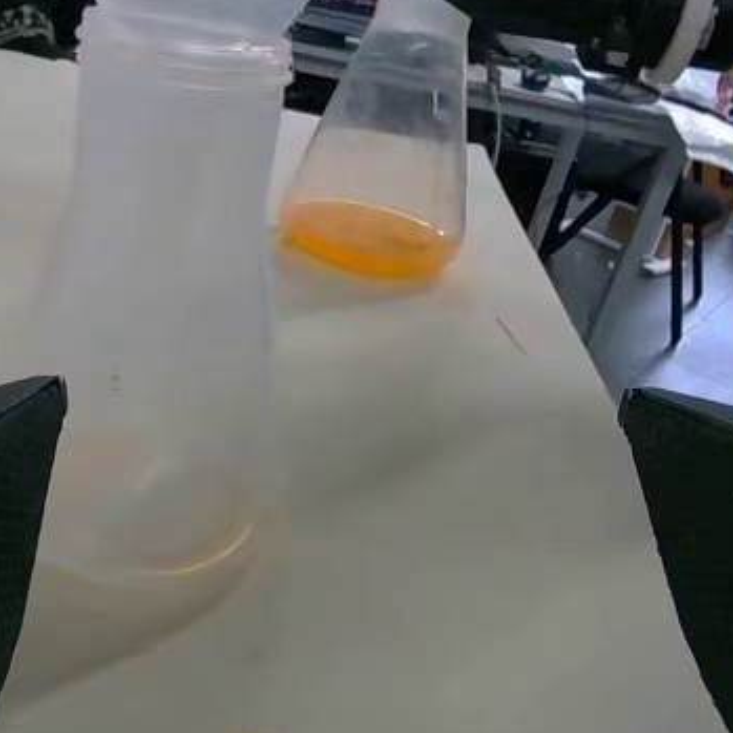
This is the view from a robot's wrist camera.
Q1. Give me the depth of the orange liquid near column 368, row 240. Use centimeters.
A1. 43.4 cm or so.

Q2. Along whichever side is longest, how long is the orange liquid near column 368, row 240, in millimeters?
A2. Best guess, 92 mm.

